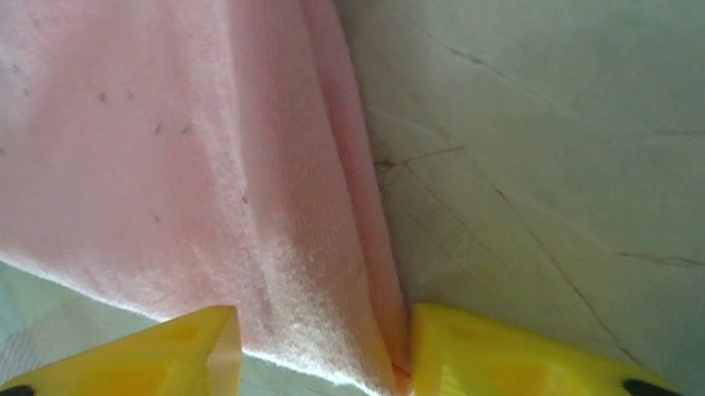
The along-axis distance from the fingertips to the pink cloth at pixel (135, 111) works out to 1.5 inches.
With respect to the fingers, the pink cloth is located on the left.
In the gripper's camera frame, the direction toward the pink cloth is up.
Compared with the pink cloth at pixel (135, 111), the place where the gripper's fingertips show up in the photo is lower.
